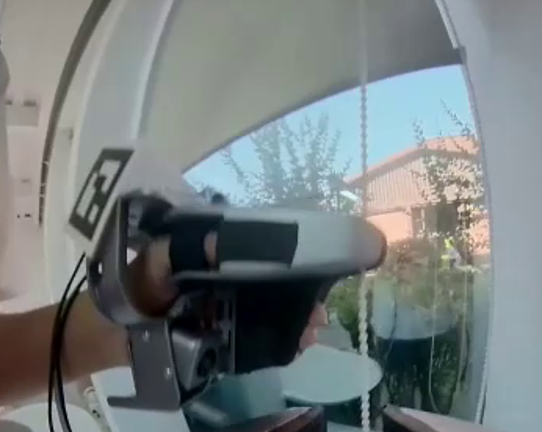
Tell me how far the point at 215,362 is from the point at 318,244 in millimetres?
99

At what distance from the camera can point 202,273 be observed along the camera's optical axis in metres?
0.112

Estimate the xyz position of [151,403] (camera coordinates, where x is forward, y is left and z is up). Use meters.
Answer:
(0.106, 0.074, -0.093)

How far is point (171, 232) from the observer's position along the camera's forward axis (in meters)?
0.124

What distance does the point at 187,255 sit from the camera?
4.67 inches

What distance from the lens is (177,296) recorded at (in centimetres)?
12.9

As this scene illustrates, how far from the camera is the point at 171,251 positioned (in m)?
0.124

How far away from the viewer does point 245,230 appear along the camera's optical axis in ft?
0.341

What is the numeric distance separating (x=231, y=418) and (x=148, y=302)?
44.01 inches

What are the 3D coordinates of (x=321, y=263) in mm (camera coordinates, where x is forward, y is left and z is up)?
(95, -20, -19)

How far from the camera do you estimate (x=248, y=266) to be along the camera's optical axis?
100 mm

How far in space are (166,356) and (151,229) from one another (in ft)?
0.211

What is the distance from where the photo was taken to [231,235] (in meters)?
0.105

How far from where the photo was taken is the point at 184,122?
1.767 feet

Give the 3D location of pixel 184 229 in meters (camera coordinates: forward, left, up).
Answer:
(0.119, 0.041, -0.005)
